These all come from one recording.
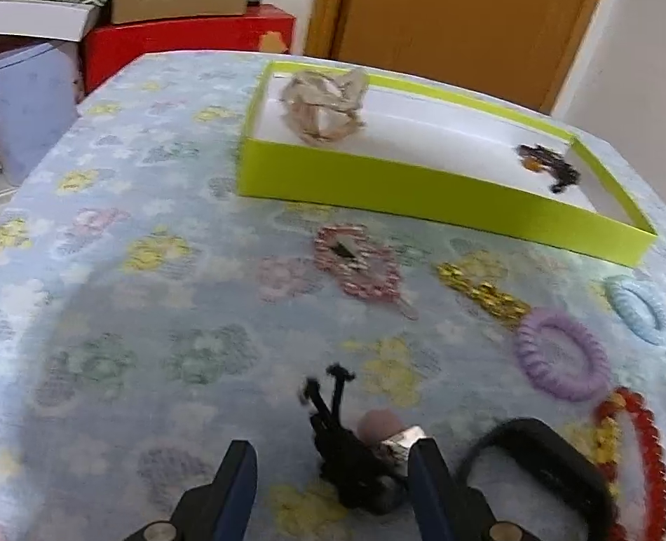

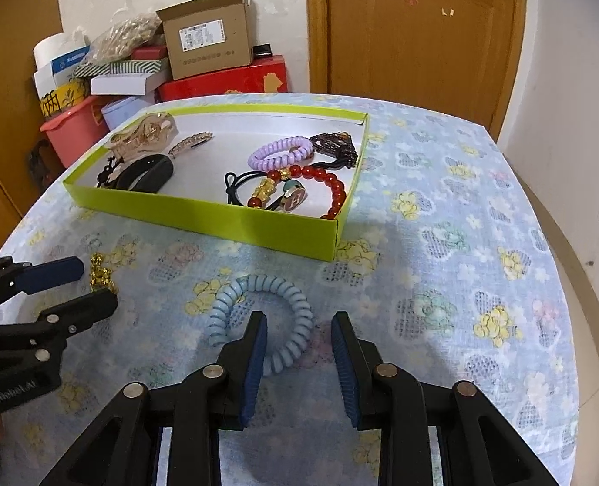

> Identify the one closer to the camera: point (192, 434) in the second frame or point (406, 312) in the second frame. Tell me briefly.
Point (192, 434) in the second frame is the nearer one.
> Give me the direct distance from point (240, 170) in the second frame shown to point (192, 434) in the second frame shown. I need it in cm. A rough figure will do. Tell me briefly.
It's about 20cm.
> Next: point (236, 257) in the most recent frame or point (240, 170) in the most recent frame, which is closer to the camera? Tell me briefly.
Point (236, 257) in the most recent frame is in front.
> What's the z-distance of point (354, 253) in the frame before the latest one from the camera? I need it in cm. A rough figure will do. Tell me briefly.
That's 20cm.
